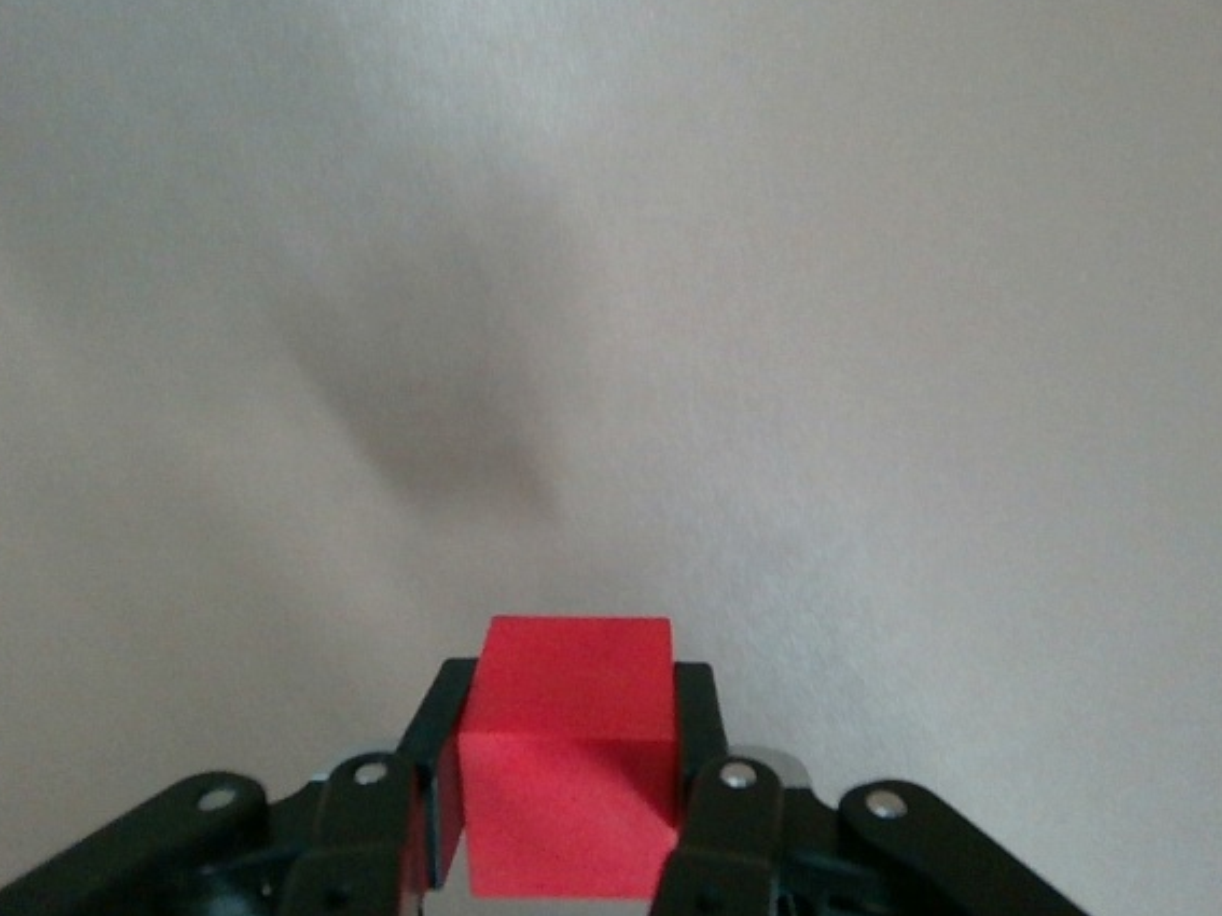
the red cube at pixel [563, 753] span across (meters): 0.03
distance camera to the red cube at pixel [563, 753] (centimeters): 13
